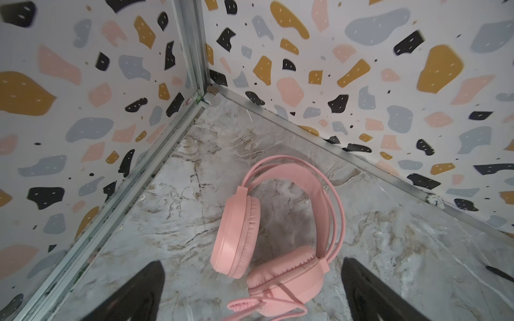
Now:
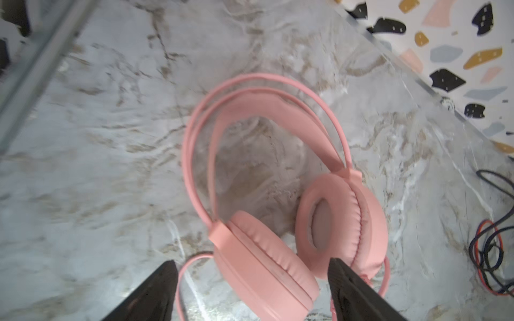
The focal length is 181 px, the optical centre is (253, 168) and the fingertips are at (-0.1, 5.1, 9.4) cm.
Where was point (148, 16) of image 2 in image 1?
[192, 164]
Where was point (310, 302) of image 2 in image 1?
out of view
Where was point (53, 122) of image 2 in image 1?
[130, 232]
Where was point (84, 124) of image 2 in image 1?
[146, 232]
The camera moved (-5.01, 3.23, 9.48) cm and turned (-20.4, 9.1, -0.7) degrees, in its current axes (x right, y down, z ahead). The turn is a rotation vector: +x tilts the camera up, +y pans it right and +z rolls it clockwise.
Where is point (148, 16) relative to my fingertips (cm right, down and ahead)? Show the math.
In image 1: (192, 164)
Lens distortion: small, but non-square pixels can throw off triangulation
Depth by eye ≈ 19.6 cm
Right of the camera ≈ -11.3 cm
Down from the camera ≈ -15.4 cm
Offset = (right, down, depth) − fingertips = (-11.3, -15.4, 19.6) − (-0.1, 5.1, 9.4) = (-11.2, -20.5, 10.2) cm
If I closed now, would that point be between the fingertips? no
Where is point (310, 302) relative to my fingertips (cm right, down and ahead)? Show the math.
In image 1: out of view, so can't triangulate
Depth by eye ≈ 14.2 cm
Right of the camera ≈ 4.5 cm
Down from the camera ≈ 9.8 cm
Offset = (right, down, depth) − fingertips = (4.5, 9.8, 14.2) − (-0.1, 5.1, 9.4) = (4.6, 4.7, 4.8) cm
If I closed now, would that point be between the fingertips? no
